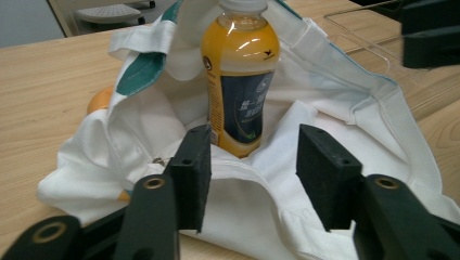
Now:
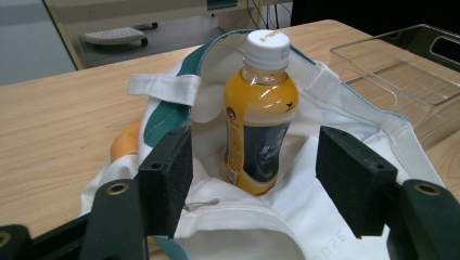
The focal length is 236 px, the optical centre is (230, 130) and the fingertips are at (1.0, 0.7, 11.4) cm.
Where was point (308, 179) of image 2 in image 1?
[291, 140]
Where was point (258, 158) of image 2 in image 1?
[238, 116]
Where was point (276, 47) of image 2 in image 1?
out of view
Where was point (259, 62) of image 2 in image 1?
[235, 2]
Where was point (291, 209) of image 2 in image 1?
[272, 169]
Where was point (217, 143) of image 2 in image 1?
[201, 109]
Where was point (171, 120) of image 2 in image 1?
[146, 71]
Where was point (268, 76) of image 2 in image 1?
[246, 20]
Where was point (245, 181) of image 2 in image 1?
[227, 142]
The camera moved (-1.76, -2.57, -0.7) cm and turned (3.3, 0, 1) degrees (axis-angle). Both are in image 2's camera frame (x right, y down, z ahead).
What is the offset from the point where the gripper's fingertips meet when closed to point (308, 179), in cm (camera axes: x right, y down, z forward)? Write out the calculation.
Same point in image 1: (291, 140)
Lens distortion: small
Without the rotation = (291, 140) rotated by (-3.3, 0, -1) degrees = (292, 153)
Shift in y = 153 - 179 = -26 px
Pixels from centre = 153 - 130 = 23 px
Depth = (focal length * move down - pixels from centre * move ahead) / shift = (236 * (-2.57) - 23 * (-0.7)) / (-26) = (-606.52 - (-16.1)) / (-26) = -590.42 / (-26) = 22.7 cm
Right of the camera = (x - centre x) * depth / focal length = (308 - 230) * 22.7 / 236 = 7.5 cm
Down from the camera = (y - centre y) * depth / focal length = (179 - 130) * 22.7 / 236 = 4.7 cm
Offset = (right, down, depth) - fingertips = (7.5, 4.7, 22.7) - (1.0, 0.7, 11.4) = (6.5, 4.0, 11.3) cm
If I closed now, would that point be between the fingertips? no
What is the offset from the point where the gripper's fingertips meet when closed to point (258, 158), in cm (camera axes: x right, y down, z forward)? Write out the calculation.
Same point in image 1: (238, 116)
Lens distortion: small
Without the rotation = (238, 116) rotated by (-3.3, 0, -1) degrees = (238, 129)
Shift in y = 129 - 158 = -29 px
Pixels from centre = 129 - 130 = -1 px
Depth = (focal length * move down - pixels from centre * move ahead) / shift = (236 * (-2.57) - (-1) * (-0.7)) / (-29) = (-606.52 - 0.7) / (-29) = -607.22 / (-29) = 20.9 cm
Right of the camera = (x - centre x) * depth / focal length = (258 - 230) * 20.9 / 236 = 2.5 cm
Down from the camera = (y - centre y) * depth / focal length = (158 - 130) * 20.9 / 236 = 2.5 cm
Offset = (right, down, depth) - fingertips = (2.5, 2.5, 20.9) - (1.0, 0.7, 11.4) = (1.5, 1.8, 9.5) cm
If I closed now, would that point be between the fingertips? no
